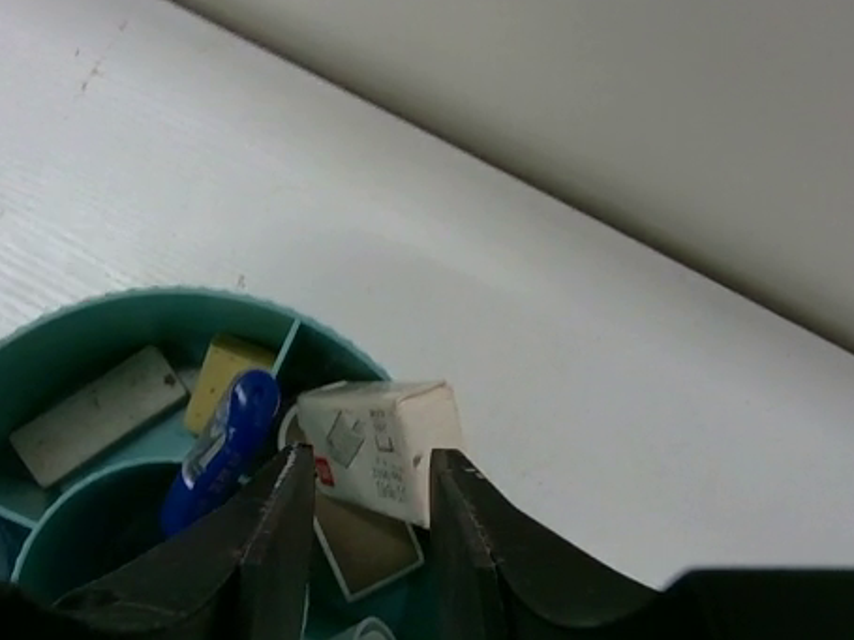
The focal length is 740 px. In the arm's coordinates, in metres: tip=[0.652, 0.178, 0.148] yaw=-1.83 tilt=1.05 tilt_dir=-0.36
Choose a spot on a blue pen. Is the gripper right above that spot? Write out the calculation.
Blue pen: at (228, 445)
Where the gripper would land: (316, 479)
Gap right in the image ≈ -0.027 m
Gap up in the image ≈ 0.002 m
Image right, in the arm's axes = (cos(yaw), sin(yaw)) = (cos(-1.83), sin(-1.83)) = (-0.256, -0.967)
Image up, in the arm's axes = (-sin(yaw), cos(yaw)) = (0.967, -0.256)
Move = gap right · image right + gap up · image up = -0.027 · (-0.256, -0.967) + 0.002 · (0.967, -0.256) = (0.009, 0.026) m
Goal = tip + move = (0.652, 0.178) + (0.009, 0.026) = (0.661, 0.204) m
Distance to move = √(0.009² + 0.026²) = 0.028 m
Lined up (within 0.02 m)? 0.028 ≥ 0.02, so no
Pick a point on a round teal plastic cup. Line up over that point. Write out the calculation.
Round teal plastic cup: at (68, 535)
Where the gripper would land: (316, 479)
Gap right in the image ≈ -0.064 m
Gap up in the image ≈ -0.015 m
Image right, in the arm's axes = (cos(yaw), sin(yaw)) = (cos(-1.83), sin(-1.83)) = (-0.256, -0.967)
Image up, in the arm's axes = (-sin(yaw), cos(yaw)) = (0.967, -0.256)
Move = gap right · image right + gap up · image up = -0.064 · (-0.256, -0.967) + (-0.015) · (0.967, -0.256) = (0.002, 0.066) m
Goal = tip + move = (0.652, 0.178) + (0.002, 0.066) = (0.654, 0.244) m
Distance to move = √(0.002² + 0.066²) = 0.066 m
Lined up already (within 0.02 m)? 0.066 ≥ 0.02, so no
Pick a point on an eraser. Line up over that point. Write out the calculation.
Eraser: at (132, 395)
Where the gripper would land: (316, 479)
Gap right in the image ≈ -0.062 m
Gap up in the image ≈ 0.026 m
Image right, in the arm's axes = (cos(yaw), sin(yaw)) = (cos(-1.83), sin(-1.83)) = (-0.256, -0.967)
Image up, in the arm's axes = (-sin(yaw), cos(yaw)) = (0.967, -0.256)
Move = gap right · image right + gap up · image up = -0.062 · (-0.256, -0.967) + 0.026 · (0.967, -0.256) = (0.041, 0.053) m
Goal = tip + move = (0.652, 0.178) + (0.041, 0.053) = (0.693, 0.231) m
Distance to move = √(0.041² + 0.053²) = 0.067 m
Lined up already (within 0.02 m)? 0.067 ≥ 0.02, so no
